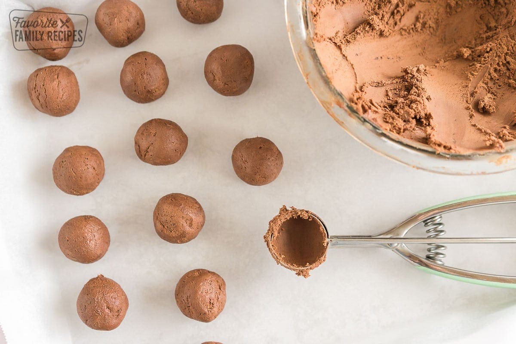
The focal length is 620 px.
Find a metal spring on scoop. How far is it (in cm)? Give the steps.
Pixel: (435, 233)
Edges: (434, 216), (437, 263)
Apparent span = sqrt((437 - 434)^2 + (263 - 216)^2) = 47 px
Real span ≈ 2.8 cm
Depth = focal length * real span / apparent span = 620 * 2.8 / 47 = 36.9 cm
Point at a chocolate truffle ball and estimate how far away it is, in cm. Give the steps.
Pixel: (201, 295)
Edges: (192, 269), (209, 321)
Apparent span = sqrt((209 - 192)^2 + (321 - 269)^2) = 55 px
Real span ≈ 3.1 cm
Depth = focal length * real span / apparent span = 620 * 3.1 / 55 = 34.9 cm
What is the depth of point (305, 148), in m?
0.377
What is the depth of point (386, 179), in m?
0.376
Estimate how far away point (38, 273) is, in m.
0.380
